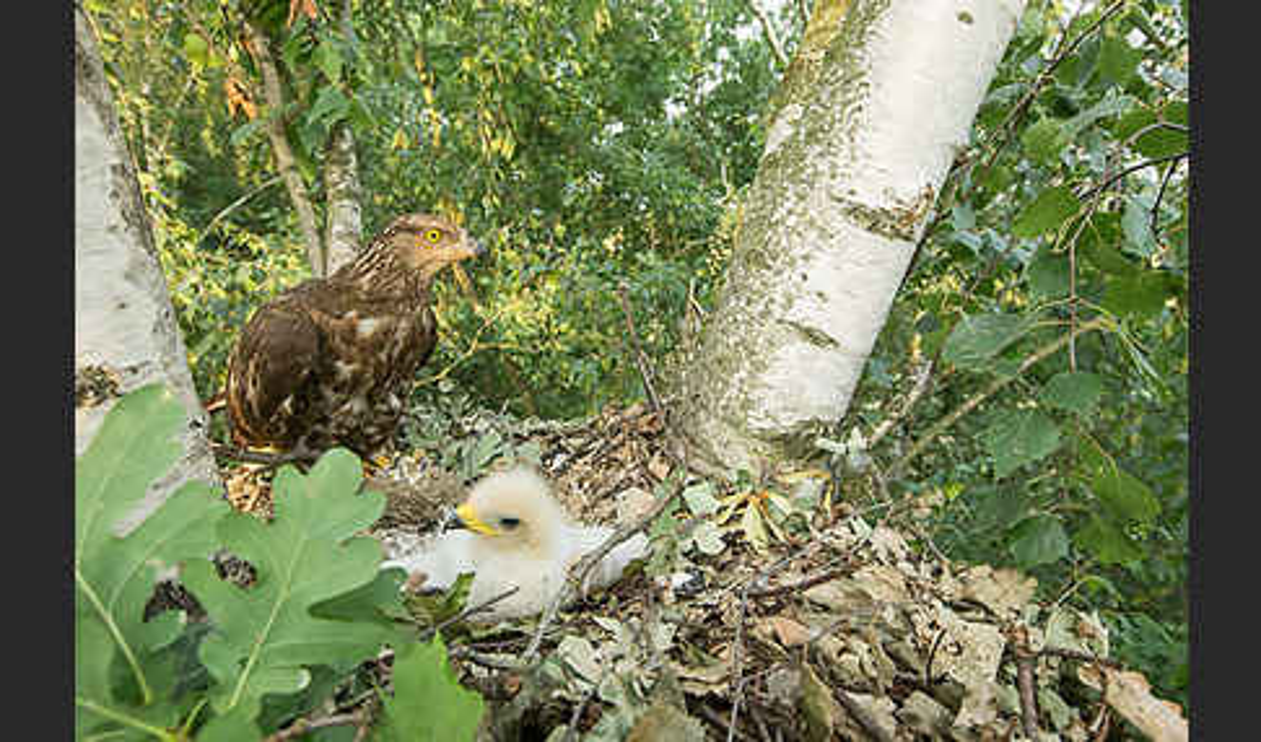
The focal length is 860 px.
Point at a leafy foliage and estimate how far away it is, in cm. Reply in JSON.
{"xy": [291, 585], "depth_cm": 35.9}
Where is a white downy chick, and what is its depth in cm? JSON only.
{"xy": [517, 548], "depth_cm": 67.8}
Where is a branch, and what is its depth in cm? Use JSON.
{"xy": [286, 149], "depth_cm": 136.5}
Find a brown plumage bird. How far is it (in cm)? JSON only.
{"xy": [343, 346], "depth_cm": 107.1}
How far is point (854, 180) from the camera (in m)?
0.727
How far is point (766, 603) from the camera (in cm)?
59.7
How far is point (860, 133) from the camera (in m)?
0.726
